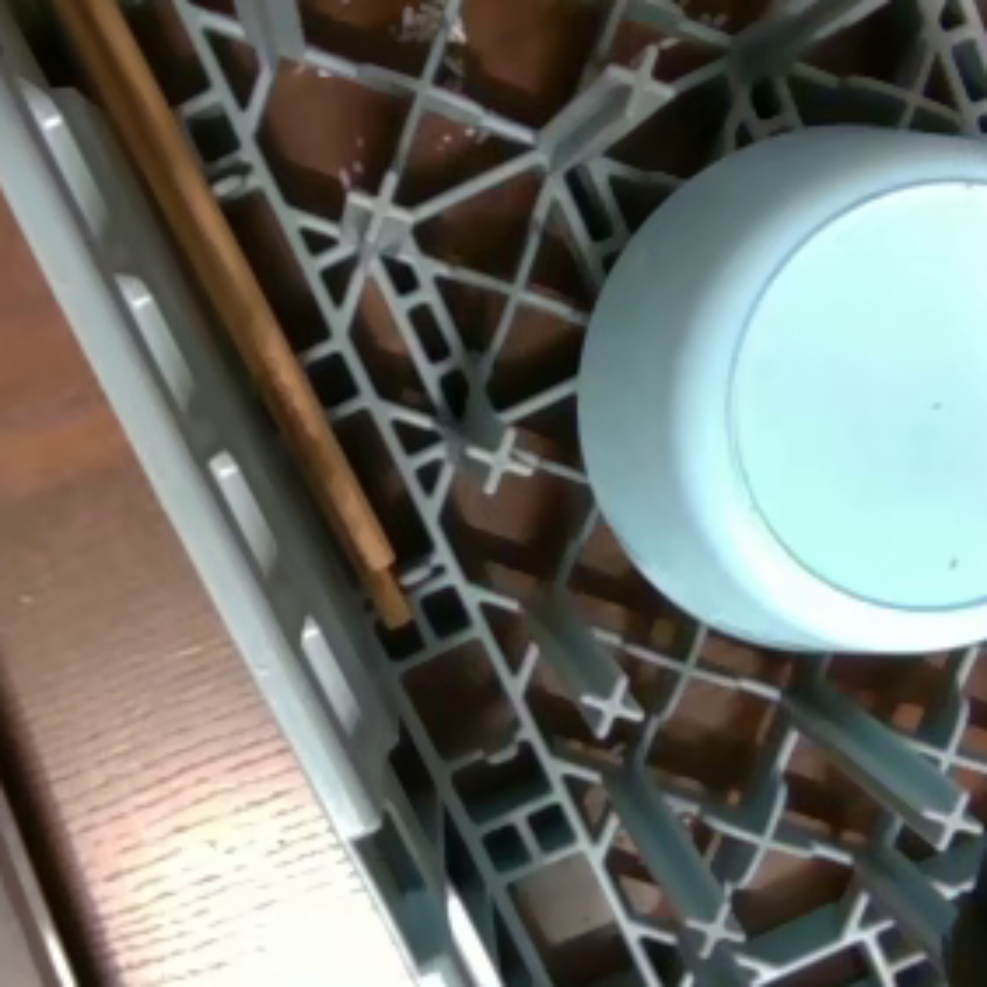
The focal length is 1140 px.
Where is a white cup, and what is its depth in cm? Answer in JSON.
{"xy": [873, 393], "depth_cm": 21.2}
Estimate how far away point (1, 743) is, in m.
0.320
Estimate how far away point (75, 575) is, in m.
0.311
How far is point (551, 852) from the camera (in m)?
0.310
